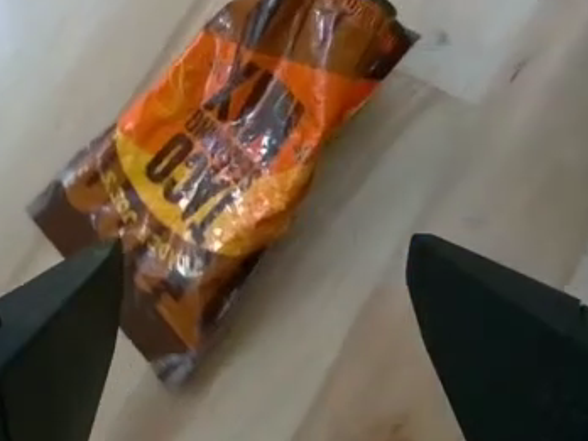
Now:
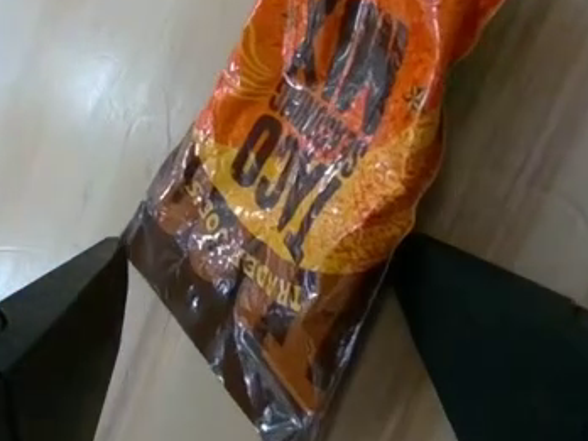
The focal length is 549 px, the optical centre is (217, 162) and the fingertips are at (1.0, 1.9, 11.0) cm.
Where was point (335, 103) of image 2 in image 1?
[239, 139]
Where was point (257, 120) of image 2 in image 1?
[173, 136]
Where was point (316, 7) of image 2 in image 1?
[239, 70]
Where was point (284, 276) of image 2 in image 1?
[185, 252]
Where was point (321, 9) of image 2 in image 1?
[242, 72]
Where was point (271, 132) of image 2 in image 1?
[183, 147]
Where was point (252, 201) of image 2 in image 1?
[160, 195]
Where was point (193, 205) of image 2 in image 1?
[105, 190]
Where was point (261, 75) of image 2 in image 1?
[182, 103]
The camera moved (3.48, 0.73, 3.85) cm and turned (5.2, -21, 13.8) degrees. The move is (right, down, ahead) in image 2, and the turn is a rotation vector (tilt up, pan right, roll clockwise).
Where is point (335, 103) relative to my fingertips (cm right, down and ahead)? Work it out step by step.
Same point in image 1: (239, 139)
Lens distortion: small
Corrected for the turn = (239, 139) rotated by (-5.2, 21, -13.8) degrees = (451, 158)
Parallax in x = 451 - 335 = 116 px
Pixels from centre = 451 - 217 = 234 px
Depth = (focal length * move right - pixels from centre * move ahead) / parallax = (549 * 3.48 - 234 * 3.85) / 116 = (1910.52 - 900.9) / 116 = 1009.62 / 116 = 8.7 cm
Right of the camera = (x - centre x) * depth / focal length = (335 - 217) * 8.7 / 549 = 1.9 cm
Down from the camera = (y - centre y) * depth / focal length = (103 - 162) * 8.7 / 549 = -0.9 cm
Offset = (right, down, depth) - fingertips = (1.9, -0.9, 8.7) - (1.0, 1.9, 11.0) = (0.9, -2.8, -2.3) cm
Between the fingers? no
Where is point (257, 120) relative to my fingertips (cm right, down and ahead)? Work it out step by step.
Same point in image 1: (173, 136)
Lens distortion: small
Corrected for the turn = (173, 136) rotated by (-5.2, 21, -13.8) degrees = (378, 173)
Parallax in x = 378 - 257 = 121 px
Pixels from centre = 378 - 217 = 161 px
Depth = (focal length * move right - pixels from centre * move ahead) / parallax = (549 * 3.48 - 161 * 3.85) / 121 = (1910.52 - 619.85) / 121 = 1290.67 / 121 = 10.7 cm
Right of the camera = (x - centre x) * depth / focal length = (257 - 217) * 10.7 / 549 = 0.8 cm
Down from the camera = (y - centre y) * depth / focal length = (120 - 162) * 10.7 / 549 = -0.8 cm
Offset = (right, down, depth) - fingertips = (0.8, -0.8, 10.7) - (1.0, 1.9, 11.0) = (-0.2, -2.7, -0.3) cm
Between the fingers? no
